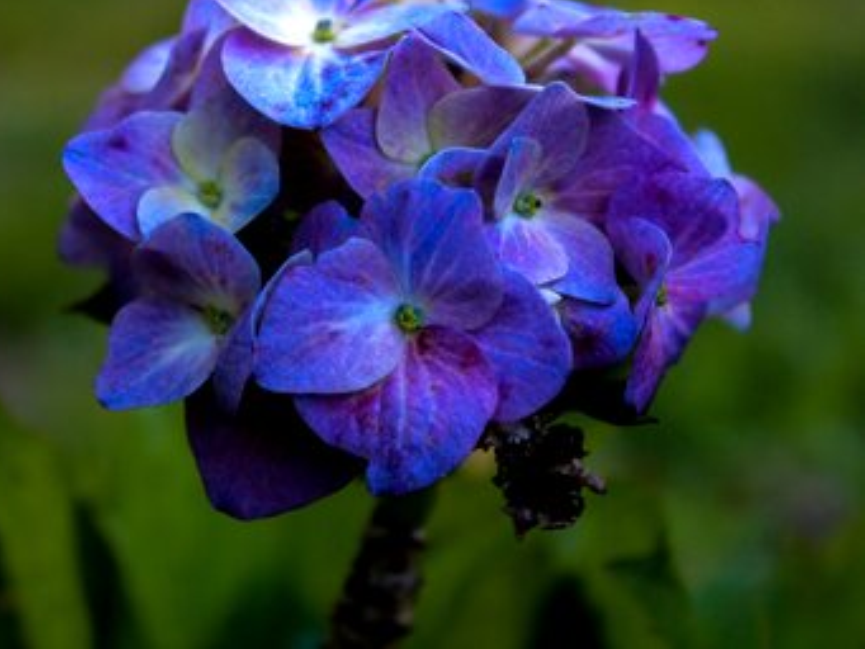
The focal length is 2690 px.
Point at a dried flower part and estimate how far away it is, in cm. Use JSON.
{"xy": [541, 472], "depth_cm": 33.3}
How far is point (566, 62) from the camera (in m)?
0.38
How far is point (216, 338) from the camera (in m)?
0.35
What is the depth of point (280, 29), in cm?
35.6
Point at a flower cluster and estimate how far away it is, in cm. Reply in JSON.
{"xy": [396, 214], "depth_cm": 33.2}
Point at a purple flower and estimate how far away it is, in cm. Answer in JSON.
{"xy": [409, 338], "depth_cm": 33.4}
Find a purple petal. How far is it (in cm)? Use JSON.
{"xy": [412, 414], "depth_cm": 32.8}
